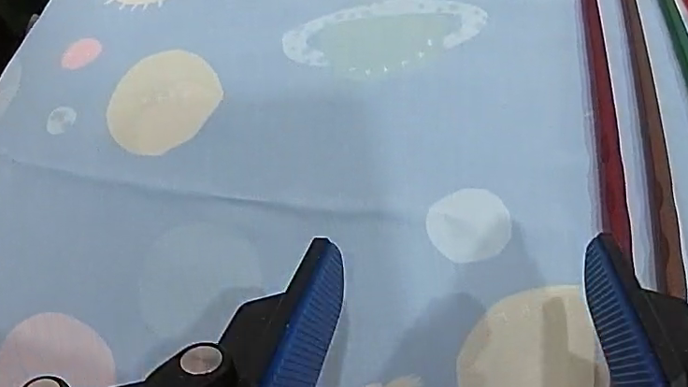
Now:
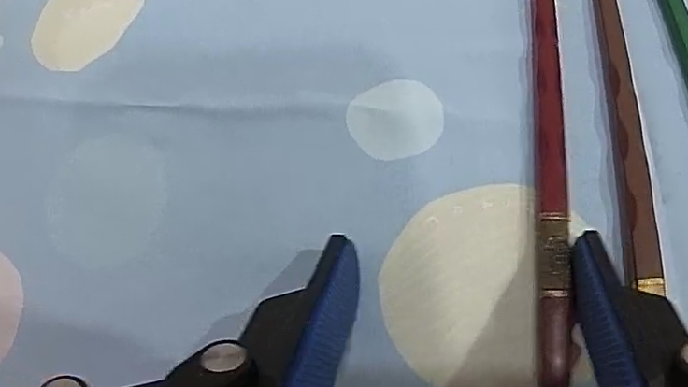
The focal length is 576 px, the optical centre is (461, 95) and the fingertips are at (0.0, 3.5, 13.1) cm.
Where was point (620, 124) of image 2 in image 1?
[662, 234]
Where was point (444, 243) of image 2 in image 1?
[511, 336]
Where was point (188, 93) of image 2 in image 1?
[275, 190]
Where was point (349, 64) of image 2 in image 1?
[427, 172]
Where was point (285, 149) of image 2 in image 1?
[371, 249]
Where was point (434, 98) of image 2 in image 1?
[502, 207]
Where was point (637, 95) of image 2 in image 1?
[677, 209]
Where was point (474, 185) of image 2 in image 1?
[540, 286]
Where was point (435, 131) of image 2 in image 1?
[504, 237]
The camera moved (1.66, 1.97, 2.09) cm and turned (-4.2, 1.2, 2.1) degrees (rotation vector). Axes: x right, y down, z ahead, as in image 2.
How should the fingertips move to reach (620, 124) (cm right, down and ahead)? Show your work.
In image 1: (662, 234)
Lens distortion: too large to triangulate
Depth ≈ 14.3 cm
Right of the camera ≈ 4.1 cm
Down from the camera ≈ 0.7 cm
From the fingertips = (right, down, depth) − fingertips = (4.1, 0.7, 14.3) − (0.0, 3.5, 13.1) = (4.1, -2.8, 1.2) cm
Between the fingers? no
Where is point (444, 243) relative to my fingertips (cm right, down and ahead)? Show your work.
In image 1: (511, 336)
Lens distortion: too large to triangulate
Depth ≈ 12.8 cm
Right of the camera = (x − centre x) × depth / focal length = (444 − 461) × 12.8 / 576 = -0.4 cm
Down from the camera = (y − centre y) × depth / focal length = (243 − 95) × 12.8 / 576 = 3.3 cm
From the fingertips = (right, down, depth) − fingertips = (-0.4, 3.3, 12.8) − (0.0, 3.5, 13.1) = (-0.4, -0.2, -0.3) cm
Between the fingers? yes
